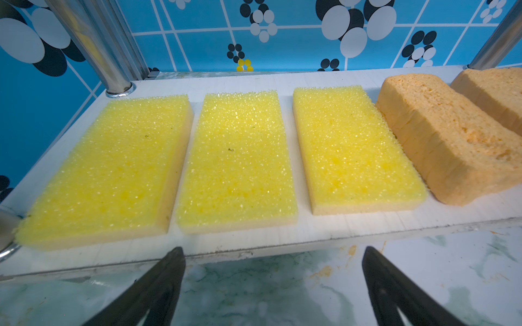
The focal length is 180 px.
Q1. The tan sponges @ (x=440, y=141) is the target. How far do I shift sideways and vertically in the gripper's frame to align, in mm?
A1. 113 millimetres to the right, 38 millimetres up

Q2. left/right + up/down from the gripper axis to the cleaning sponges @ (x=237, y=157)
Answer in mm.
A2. 22 millimetres to the left, 29 millimetres up

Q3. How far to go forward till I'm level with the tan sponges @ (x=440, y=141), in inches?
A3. ~1.9 inches

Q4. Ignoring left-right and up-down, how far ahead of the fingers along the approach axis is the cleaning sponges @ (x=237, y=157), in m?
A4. ~0.046 metres

